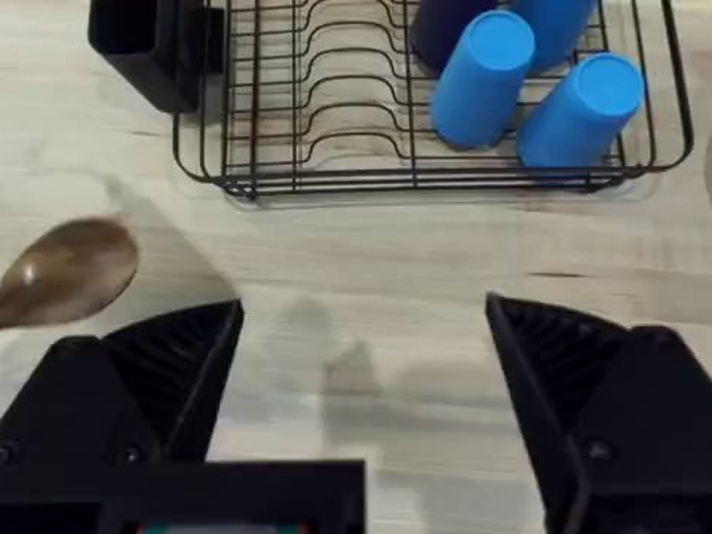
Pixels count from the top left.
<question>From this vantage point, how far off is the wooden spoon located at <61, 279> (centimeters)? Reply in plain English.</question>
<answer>In camera coordinates, the wooden spoon located at <61, 279> has a depth of 36.6 centimeters.</answer>
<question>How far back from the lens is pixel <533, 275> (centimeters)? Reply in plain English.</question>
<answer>From where the picture was taken, pixel <533, 275> is about 48.7 centimeters away.</answer>
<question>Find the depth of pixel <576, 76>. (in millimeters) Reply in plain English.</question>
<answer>The distance from the camera to pixel <576, 76> is 393 millimeters.</answer>
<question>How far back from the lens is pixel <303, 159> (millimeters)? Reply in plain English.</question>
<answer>Pixel <303, 159> lies at roughly 510 millimeters from the camera.</answer>
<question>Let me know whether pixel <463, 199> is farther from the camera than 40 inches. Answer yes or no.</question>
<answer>no</answer>
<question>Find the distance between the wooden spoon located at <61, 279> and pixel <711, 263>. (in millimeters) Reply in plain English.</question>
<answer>The segment joining the wooden spoon located at <61, 279> and pixel <711, 263> has a length of 534 millimeters.</answer>
